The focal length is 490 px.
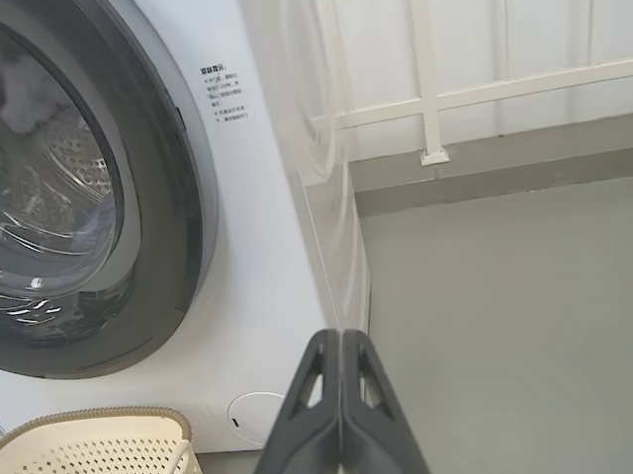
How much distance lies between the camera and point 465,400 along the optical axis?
613 mm

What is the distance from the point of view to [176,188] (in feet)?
1.276

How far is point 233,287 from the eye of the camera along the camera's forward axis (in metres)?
0.489

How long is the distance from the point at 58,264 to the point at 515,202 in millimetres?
926

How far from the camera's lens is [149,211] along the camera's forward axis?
40.6cm

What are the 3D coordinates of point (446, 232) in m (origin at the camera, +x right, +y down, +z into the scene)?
(0.280, -0.008, 1.040)

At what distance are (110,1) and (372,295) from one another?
0.651 meters

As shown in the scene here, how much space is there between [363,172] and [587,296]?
596 millimetres

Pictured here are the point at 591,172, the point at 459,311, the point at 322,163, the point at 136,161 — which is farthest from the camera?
the point at 591,172

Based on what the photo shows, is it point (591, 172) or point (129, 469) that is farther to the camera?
point (591, 172)

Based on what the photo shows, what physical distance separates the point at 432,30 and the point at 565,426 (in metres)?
0.827

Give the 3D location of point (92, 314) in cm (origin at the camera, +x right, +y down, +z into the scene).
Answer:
(-21.9, 7.7, 47.6)

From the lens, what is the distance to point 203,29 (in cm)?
38.1

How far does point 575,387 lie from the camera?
1.924 feet

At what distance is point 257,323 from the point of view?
1.653 ft

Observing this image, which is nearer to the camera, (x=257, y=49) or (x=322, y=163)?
(x=257, y=49)

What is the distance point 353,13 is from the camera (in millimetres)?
1029

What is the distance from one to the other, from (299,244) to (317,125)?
0.604 ft

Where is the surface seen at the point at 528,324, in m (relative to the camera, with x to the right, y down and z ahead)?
(0.316, 0.131, 0.711)

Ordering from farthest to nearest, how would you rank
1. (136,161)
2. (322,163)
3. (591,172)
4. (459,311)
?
(591,172), (459,311), (322,163), (136,161)

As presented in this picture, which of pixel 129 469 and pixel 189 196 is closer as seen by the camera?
pixel 189 196

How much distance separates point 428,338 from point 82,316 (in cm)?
49.0

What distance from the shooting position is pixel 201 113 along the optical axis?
0.411m
